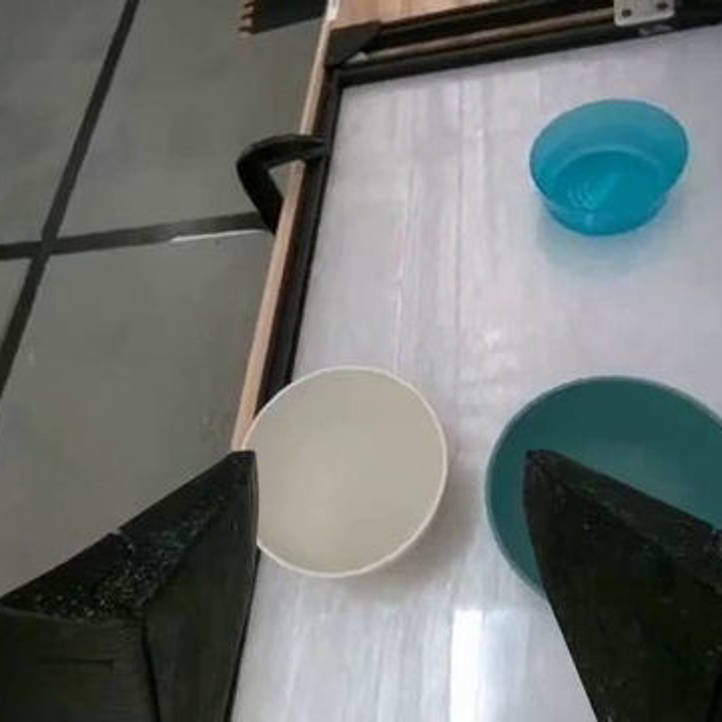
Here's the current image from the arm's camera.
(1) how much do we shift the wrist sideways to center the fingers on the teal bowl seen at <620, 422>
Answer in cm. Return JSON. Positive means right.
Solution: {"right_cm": 18.2}
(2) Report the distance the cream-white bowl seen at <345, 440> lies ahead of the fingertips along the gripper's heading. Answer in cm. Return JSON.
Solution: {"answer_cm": 35.9}
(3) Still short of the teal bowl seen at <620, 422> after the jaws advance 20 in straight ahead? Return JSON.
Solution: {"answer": false}
